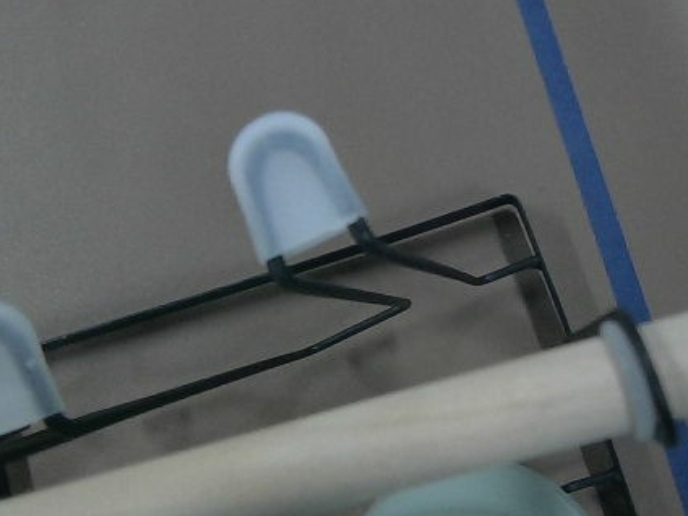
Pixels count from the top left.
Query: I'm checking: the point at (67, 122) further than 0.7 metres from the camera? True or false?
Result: False
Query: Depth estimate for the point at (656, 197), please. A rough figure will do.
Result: 27 centimetres
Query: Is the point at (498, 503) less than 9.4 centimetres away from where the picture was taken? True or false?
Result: False
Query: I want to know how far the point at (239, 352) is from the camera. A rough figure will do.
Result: 30 centimetres
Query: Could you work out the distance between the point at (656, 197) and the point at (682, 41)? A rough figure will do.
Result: 6 centimetres
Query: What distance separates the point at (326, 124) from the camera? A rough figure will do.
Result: 31 centimetres
